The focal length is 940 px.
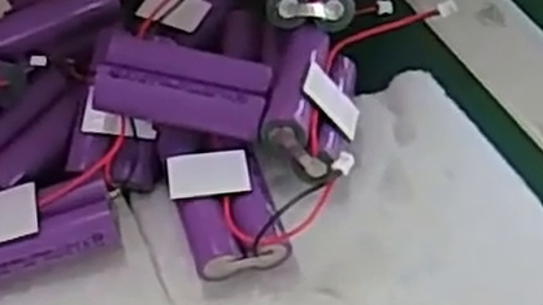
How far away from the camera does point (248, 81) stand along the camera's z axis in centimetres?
37.0

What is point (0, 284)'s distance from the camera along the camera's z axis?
34.6 cm

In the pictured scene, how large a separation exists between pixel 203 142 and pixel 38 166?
0.224 ft

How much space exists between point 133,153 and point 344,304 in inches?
4.06

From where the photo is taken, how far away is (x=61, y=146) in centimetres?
37.8

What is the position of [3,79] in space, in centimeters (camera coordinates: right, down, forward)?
(-11.0, -3.0, 37.9)

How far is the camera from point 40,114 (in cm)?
38.5

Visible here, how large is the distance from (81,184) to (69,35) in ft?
0.287

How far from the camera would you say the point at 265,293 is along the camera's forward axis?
1.134 feet

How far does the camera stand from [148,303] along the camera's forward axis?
34.2 centimetres

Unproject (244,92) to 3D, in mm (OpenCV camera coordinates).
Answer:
(-10, -23, 366)

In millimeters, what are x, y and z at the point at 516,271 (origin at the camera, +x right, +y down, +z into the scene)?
(90, 44, 349)

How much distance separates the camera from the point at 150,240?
1.180 feet

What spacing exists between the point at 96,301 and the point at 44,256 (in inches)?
1.01

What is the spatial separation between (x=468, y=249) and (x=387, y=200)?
0.037 metres

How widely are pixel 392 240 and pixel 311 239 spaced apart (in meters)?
0.031

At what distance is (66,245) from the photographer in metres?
0.343

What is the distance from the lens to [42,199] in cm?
35.4

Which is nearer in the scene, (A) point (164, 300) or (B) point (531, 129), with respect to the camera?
(A) point (164, 300)

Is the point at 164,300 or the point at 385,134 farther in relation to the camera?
the point at 385,134

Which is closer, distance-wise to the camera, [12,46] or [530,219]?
[530,219]
